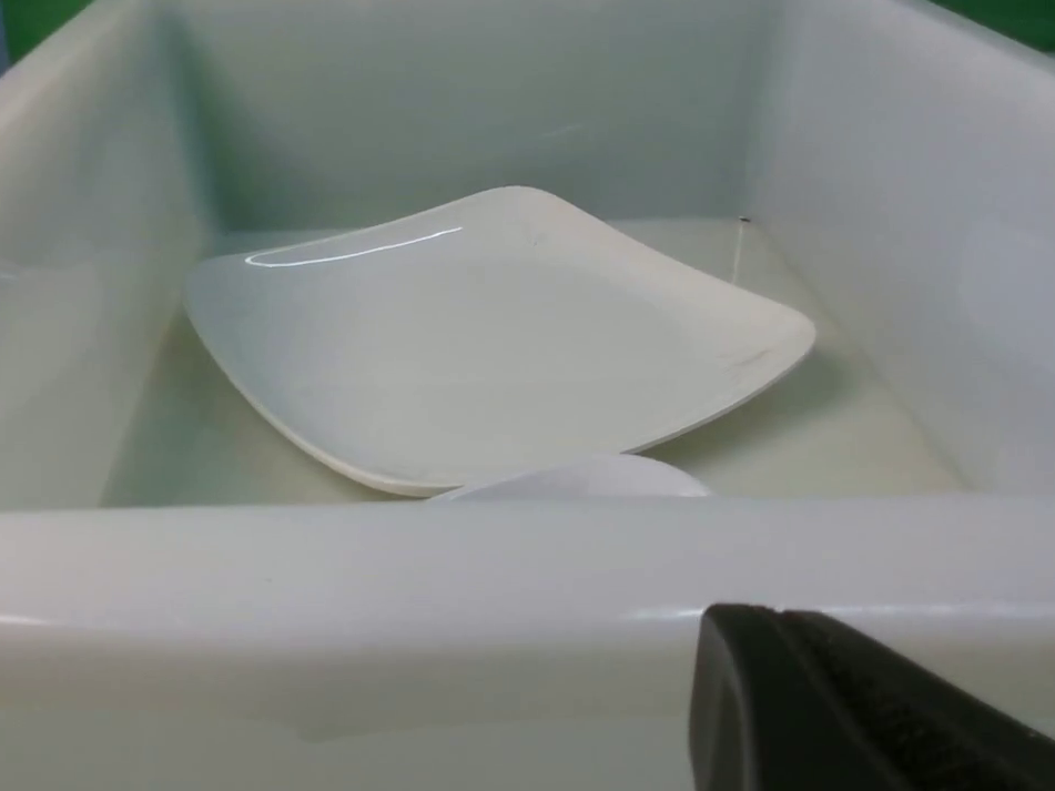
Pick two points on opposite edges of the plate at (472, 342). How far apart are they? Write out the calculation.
True size ≈ 24.2 cm
Edges: (239, 391), (728, 284)
Size in pixels = √((728 - 239)² + (391 - 284)²) = 501 px
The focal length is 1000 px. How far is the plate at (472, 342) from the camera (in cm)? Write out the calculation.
Depth = focal length · true size / size in pixels = 1000 · 24.2 / 501 = 48.3 cm
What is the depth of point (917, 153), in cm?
43.2
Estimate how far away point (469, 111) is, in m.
0.580
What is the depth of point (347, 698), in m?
0.143
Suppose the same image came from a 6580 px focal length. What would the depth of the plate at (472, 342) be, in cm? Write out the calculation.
Depth = focal length · true size / size in pixels = 6580 · 24.2 / 501 = 317.8 cm
